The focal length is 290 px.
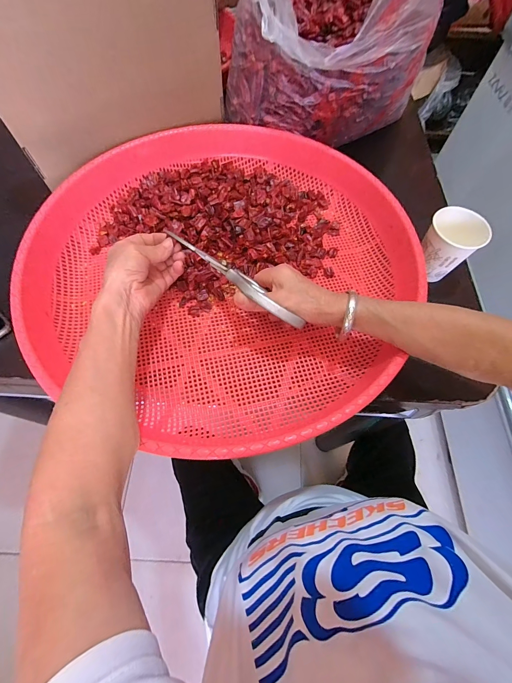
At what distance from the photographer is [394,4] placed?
0.366m

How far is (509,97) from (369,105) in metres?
0.718

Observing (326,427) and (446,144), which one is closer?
(326,427)

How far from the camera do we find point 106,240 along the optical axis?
0.449m

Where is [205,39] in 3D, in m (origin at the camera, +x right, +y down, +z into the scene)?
(-0.072, -0.430, 0.417)

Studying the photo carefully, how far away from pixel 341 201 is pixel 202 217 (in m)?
0.233

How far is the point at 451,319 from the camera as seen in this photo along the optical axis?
0.928ft

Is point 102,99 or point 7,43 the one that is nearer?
point 7,43

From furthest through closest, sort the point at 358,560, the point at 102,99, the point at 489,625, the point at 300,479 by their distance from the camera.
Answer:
the point at 300,479 > the point at 102,99 > the point at 358,560 > the point at 489,625

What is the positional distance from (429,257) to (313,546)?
38.7 cm

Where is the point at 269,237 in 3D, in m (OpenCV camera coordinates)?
(0.021, -0.157, 0.443)

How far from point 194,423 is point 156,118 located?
0.489 meters

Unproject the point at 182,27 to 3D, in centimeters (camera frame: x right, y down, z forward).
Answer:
(-10.1, -42.8, 39.9)

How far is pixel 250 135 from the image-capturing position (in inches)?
19.63

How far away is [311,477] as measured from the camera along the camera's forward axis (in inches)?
41.01

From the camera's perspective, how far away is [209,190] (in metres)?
0.459

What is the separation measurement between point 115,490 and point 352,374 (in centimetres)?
28.2

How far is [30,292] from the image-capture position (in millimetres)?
364

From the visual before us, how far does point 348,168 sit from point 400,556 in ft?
1.636

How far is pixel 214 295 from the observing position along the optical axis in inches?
16.31

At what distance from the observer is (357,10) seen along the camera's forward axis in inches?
17.42

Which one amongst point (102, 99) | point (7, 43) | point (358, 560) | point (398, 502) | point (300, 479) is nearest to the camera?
point (358, 560)

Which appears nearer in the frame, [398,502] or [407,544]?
[407,544]
